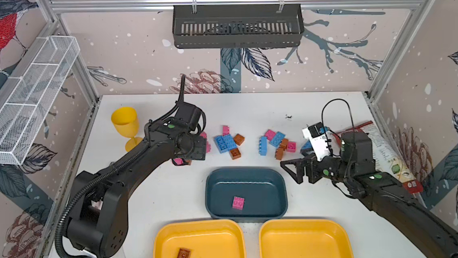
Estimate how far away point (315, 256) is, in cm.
82.3
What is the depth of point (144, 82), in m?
1.249
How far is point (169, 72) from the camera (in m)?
1.223
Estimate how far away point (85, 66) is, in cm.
117.5
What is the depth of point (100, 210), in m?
0.473
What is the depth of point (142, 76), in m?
1.225
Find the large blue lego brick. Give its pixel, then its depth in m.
(225, 143), 1.072 m
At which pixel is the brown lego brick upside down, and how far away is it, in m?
(183, 255), 0.812 m
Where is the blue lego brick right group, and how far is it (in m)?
(278, 136), 1.106 m
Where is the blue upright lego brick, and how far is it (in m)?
(263, 145), 1.062 m
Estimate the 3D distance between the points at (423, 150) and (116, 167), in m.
0.972
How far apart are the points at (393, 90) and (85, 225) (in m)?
1.207
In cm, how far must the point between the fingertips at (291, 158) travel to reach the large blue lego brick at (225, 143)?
29.6
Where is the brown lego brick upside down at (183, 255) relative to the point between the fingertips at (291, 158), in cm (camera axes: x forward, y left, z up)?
-3.2, 30.8, -26.5
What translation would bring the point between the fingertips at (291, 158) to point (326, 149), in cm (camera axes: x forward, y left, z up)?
-9.6, -6.5, 3.4
